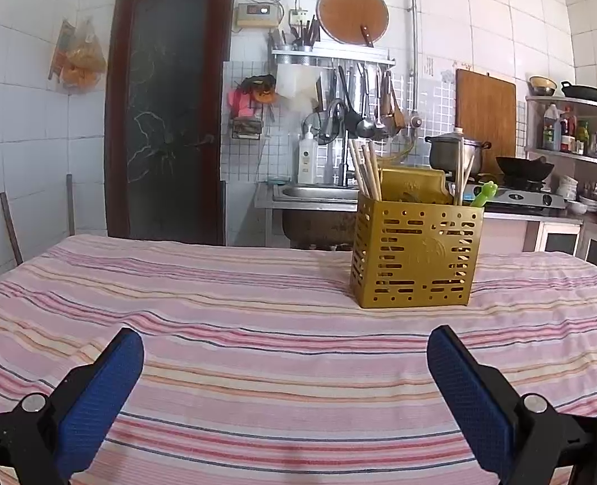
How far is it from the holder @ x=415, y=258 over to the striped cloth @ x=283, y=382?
0.22 m

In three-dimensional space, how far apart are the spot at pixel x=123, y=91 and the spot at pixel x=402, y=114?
1.42 m

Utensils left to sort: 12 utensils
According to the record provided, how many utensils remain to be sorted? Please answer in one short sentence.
There are 12 utensils left to sort.

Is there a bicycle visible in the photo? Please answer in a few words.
No, there is not.

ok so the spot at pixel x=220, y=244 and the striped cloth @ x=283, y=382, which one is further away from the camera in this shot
the spot at pixel x=220, y=244

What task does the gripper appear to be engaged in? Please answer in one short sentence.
The gripper appears to be open and preparing to handle a perforated container or the items inside it.

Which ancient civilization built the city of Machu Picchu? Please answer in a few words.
The Inca civilization.

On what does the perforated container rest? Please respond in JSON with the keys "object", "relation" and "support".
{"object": "perforated container", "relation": "on", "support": "striped cloth"}

